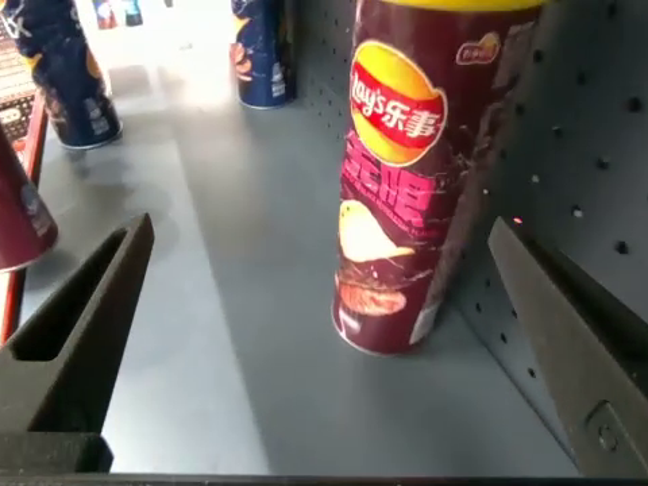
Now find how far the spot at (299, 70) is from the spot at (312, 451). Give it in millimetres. 391 millimetres.
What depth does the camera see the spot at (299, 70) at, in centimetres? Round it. 49 centimetres.
